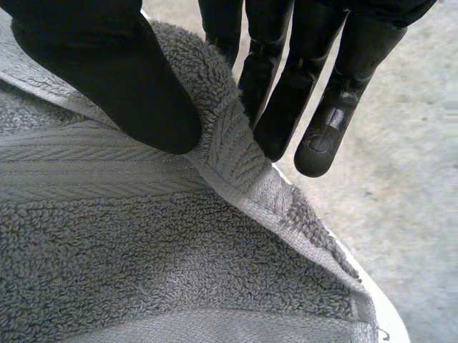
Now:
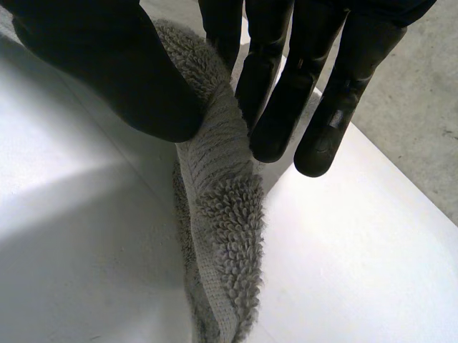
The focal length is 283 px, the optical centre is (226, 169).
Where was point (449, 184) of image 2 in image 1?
[369, 242]
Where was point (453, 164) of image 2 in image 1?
[373, 224]
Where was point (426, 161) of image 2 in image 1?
[350, 219]
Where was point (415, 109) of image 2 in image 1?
[341, 169]
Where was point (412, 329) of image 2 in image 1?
out of view
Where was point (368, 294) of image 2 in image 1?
out of view
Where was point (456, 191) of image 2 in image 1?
[375, 250]
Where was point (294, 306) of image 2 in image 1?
out of view
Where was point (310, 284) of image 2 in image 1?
out of view
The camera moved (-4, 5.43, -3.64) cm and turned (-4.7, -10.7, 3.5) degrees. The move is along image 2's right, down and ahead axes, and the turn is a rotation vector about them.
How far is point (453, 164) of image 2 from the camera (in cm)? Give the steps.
Same point in image 1: (373, 224)
Lens distortion: small
Without the rotation = (373, 224) rotated by (4.7, 10.7, -3.5) degrees = (449, 194)
Shift in y = 194 - 164 = 30 px
Pixels from centre = 194 - 169 = 25 px
Depth = (focal length × move down - pixels from centre × move ahead) / shift = (283 × 5.43 - 25 × (-3.64)) / 30 = (1536.69 - (-91)) / 30 = 1627.69 / 30 = 54.3 cm
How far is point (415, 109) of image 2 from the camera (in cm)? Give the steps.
Same point in image 1: (341, 169)
Lens distortion: small
Without the rotation = (341, 169) rotated by (4.7, 10.7, -3.5) degrees = (408, 135)
Shift in y = 135 - 109 = 26 px
Pixels from centre = 135 - 169 = -34 px
Depth = (focal length × move down - pixels from centre × move ahead) / shift = (283 × 5.43 - (-34) × (-3.64)) / 26 = (1536.69 - 123.76) / 26 = 1412.93 / 26 = 54.3 cm
